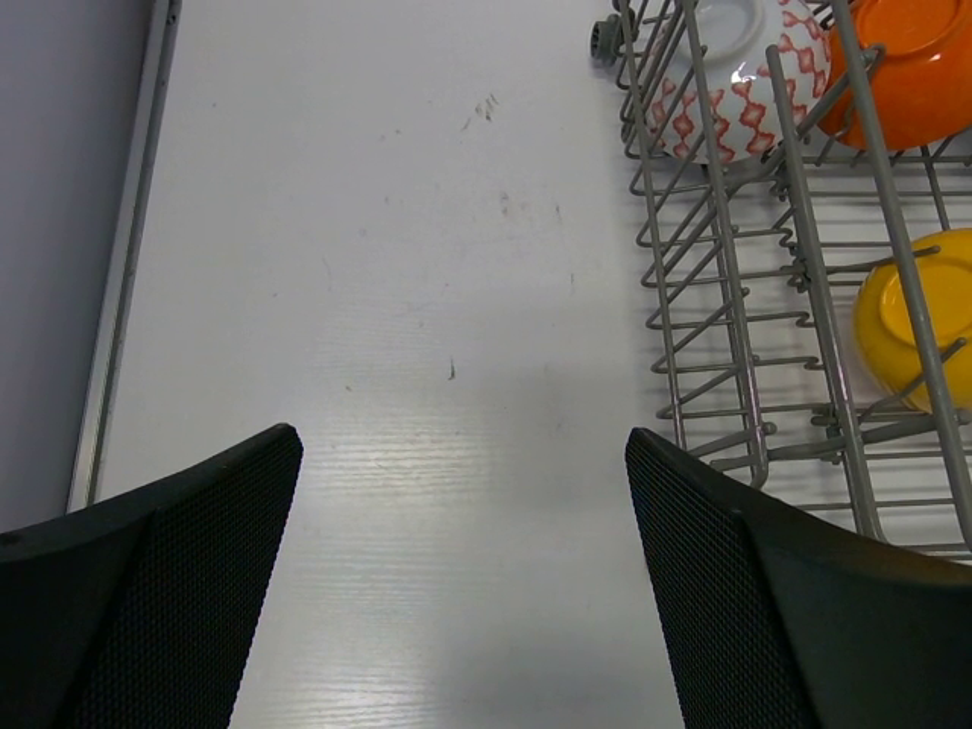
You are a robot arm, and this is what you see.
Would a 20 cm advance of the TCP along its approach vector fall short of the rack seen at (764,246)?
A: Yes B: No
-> A
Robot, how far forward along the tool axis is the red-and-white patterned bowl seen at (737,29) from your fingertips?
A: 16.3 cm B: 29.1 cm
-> B
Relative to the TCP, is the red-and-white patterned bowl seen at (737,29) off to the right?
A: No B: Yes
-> B
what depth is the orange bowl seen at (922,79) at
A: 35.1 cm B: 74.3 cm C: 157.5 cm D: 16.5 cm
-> A
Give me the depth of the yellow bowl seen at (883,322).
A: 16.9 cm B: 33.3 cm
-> B
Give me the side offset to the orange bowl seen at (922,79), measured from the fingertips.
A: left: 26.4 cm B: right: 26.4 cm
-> B
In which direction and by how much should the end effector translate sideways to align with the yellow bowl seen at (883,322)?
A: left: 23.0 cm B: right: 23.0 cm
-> B
